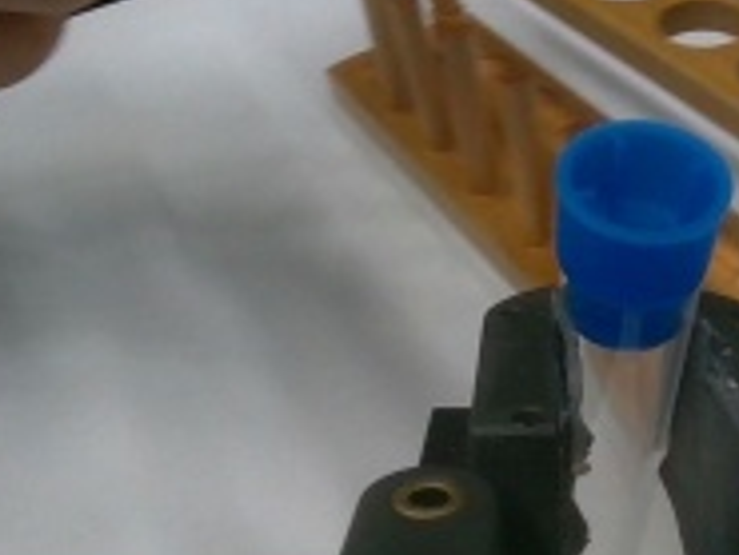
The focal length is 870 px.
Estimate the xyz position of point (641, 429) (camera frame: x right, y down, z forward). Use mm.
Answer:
(26, 14, 79)

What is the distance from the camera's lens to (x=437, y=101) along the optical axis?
0.297m

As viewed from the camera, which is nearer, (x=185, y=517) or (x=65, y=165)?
(x=185, y=517)

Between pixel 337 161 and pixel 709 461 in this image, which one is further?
pixel 337 161

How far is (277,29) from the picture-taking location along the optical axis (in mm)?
427

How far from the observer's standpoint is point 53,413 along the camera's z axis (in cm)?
28.3

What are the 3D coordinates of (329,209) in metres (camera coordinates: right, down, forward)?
(-0.013, -0.024, 0.323)

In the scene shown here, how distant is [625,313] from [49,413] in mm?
248

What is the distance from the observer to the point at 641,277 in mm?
62

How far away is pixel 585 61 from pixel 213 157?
0.155 meters

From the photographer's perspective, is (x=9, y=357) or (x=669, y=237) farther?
(x=9, y=357)

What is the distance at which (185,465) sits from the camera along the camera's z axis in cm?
25.6

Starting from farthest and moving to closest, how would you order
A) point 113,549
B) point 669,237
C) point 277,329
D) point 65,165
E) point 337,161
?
point 65,165 > point 337,161 > point 277,329 > point 113,549 > point 669,237

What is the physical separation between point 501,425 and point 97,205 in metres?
0.305

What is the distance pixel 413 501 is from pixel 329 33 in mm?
367

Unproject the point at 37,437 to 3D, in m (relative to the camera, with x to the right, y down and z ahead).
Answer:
(-0.096, 0.048, 0.277)

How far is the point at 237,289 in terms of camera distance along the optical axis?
30.4 cm

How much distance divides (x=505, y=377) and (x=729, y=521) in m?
0.025

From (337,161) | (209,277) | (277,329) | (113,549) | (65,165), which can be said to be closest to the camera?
(113,549)

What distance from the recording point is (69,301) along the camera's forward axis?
0.319 meters

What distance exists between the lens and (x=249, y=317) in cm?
29.3

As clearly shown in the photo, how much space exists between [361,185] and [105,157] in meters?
0.113

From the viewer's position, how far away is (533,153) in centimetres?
24.3
